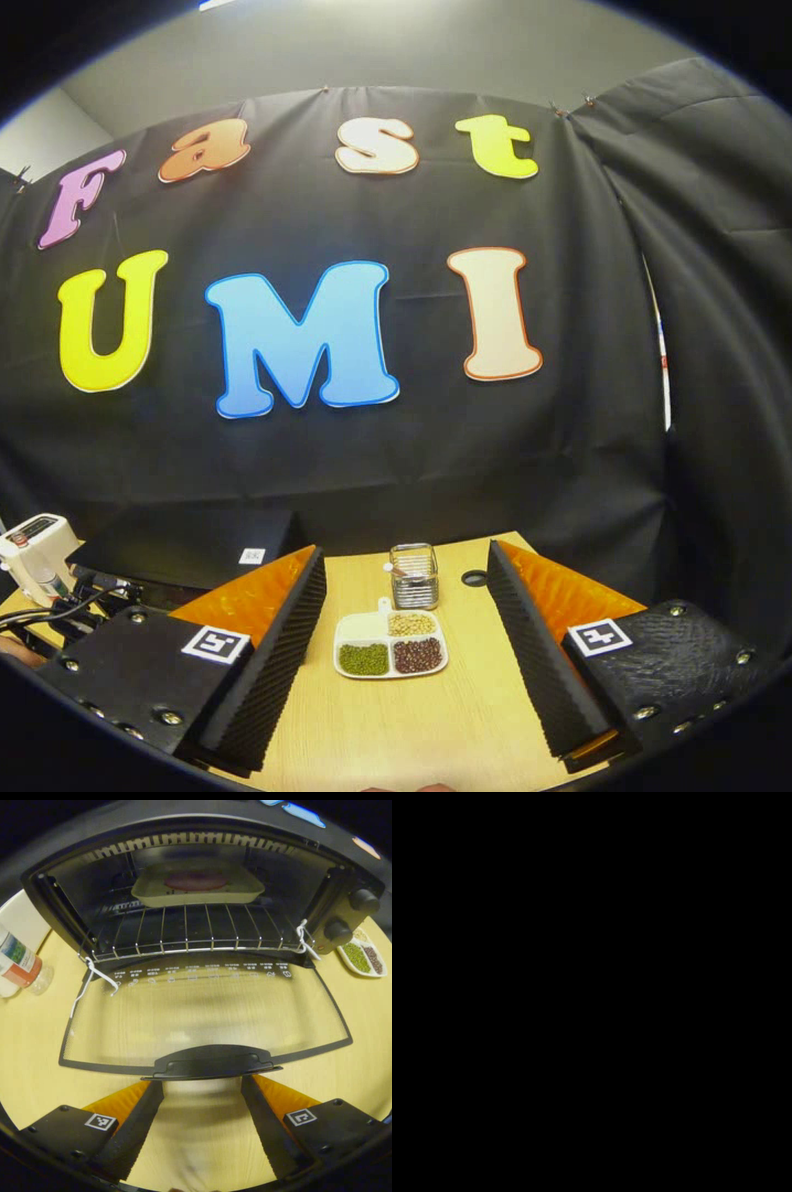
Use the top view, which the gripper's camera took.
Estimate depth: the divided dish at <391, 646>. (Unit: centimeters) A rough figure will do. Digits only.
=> 38
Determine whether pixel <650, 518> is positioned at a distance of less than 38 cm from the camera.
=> No
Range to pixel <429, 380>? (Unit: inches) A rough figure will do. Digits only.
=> 27
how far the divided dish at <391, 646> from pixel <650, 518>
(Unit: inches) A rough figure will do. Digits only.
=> 29
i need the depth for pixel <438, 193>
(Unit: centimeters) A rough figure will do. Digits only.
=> 66
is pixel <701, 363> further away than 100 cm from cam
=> No
